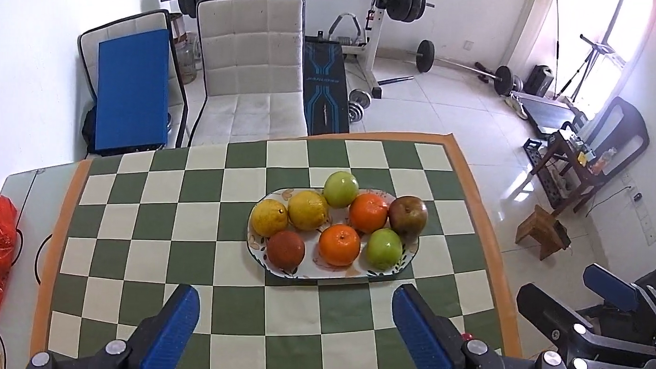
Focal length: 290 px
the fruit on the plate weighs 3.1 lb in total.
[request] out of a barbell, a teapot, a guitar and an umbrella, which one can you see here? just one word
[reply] barbell
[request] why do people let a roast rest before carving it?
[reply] resting lets the juices settle back into the meat so it stays moist when cut.
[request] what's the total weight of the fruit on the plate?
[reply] the fruit weighs 3.1 lb in total.
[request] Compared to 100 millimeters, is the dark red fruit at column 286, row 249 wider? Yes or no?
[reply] No.
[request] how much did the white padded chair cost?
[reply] i can't tell the chair's price from a photo.
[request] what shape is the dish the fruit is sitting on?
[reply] a long oval
